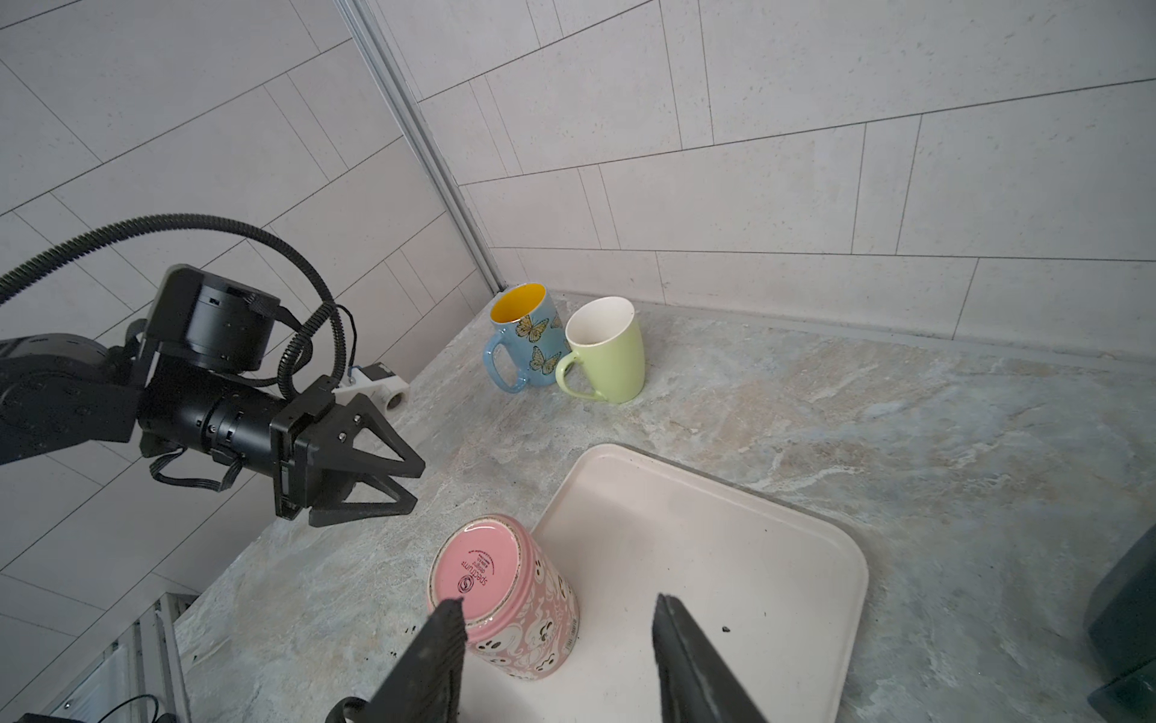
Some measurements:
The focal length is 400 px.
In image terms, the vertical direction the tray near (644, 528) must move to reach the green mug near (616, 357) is up.
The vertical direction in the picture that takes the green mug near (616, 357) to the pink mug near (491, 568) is down.
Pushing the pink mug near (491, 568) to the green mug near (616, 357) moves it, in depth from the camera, farther
